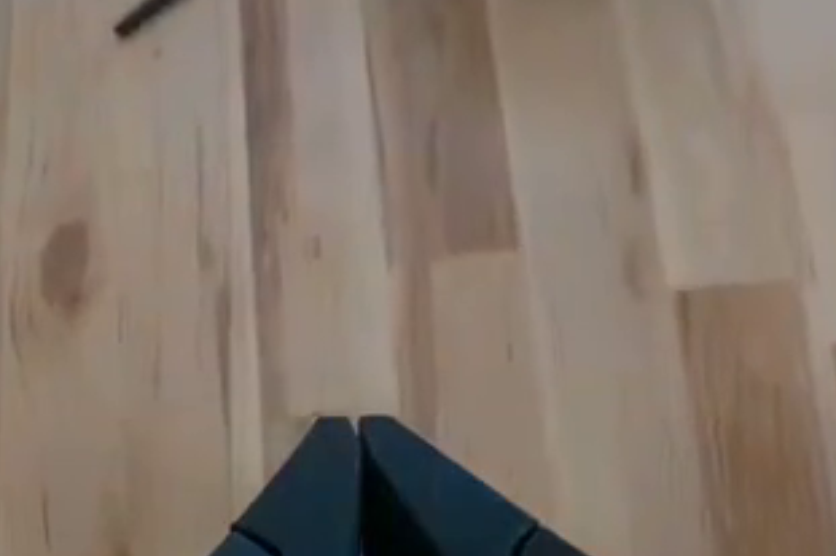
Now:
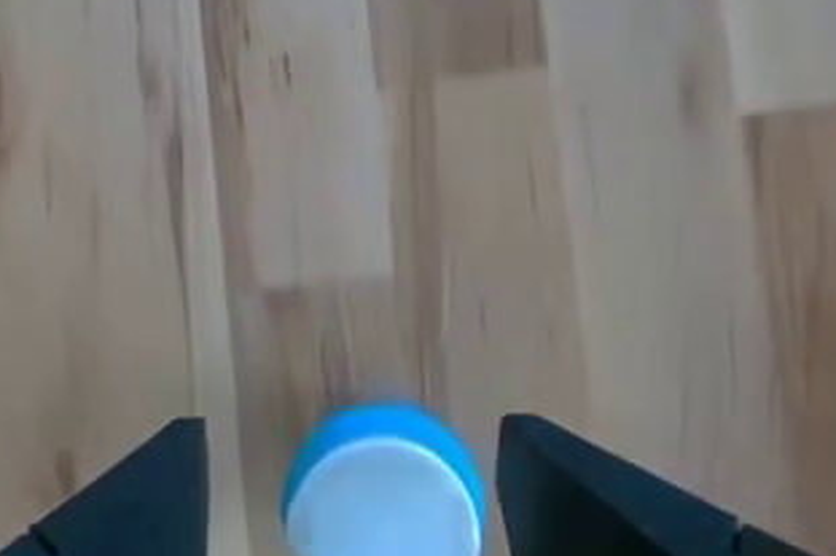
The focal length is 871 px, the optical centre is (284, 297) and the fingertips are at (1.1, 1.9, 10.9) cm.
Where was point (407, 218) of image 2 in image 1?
[409, 366]
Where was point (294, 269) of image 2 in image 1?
[317, 404]
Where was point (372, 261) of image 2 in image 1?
[381, 400]
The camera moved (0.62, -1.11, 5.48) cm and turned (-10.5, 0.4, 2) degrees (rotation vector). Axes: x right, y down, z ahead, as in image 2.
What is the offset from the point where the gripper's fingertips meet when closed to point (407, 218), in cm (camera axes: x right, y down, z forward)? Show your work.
In image 1: (409, 366)
Lens distortion: small, but the parallax is too slight for a reliable depth
Depth by eye ≈ 22.2 cm
Right of the camera = (x - centre x) * depth / focal length = (407 - 284) * 22.2 / 871 = 3.1 cm
Down from the camera = (y - centre y) * depth / focal length = (218 - 297) * 22.2 / 871 = -2.0 cm
Offset = (right, down, depth) - fingertips = (3.1, -2.0, 22.2) - (1.1, 1.9, 10.9) = (2.0, -3.9, 11.3) cm
Between the fingers? no
